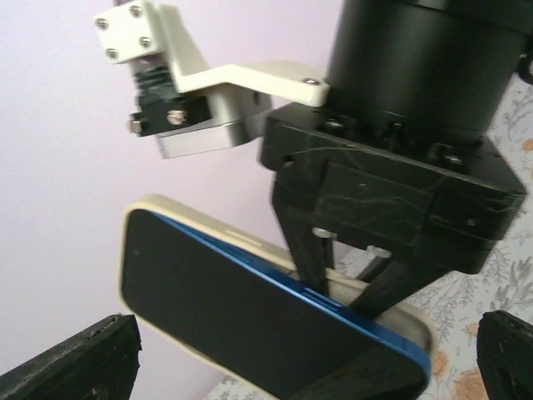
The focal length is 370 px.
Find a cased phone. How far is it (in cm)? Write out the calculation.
Location: (212, 289)
Opposite edges: (122, 255), (425, 387)
Size in pixels = √((425 - 122)² + (387 - 255)²) = 331 px
Actual size ≈ 14.7 cm
Distance = focal length · actual size / size in pixels = 370 · 14.7 / 331 = 16.4 cm
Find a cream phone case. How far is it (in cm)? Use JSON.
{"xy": [406, 320], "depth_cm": 15.4}
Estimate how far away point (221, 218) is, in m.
0.457
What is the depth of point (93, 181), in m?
0.399
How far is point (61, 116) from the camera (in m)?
0.372
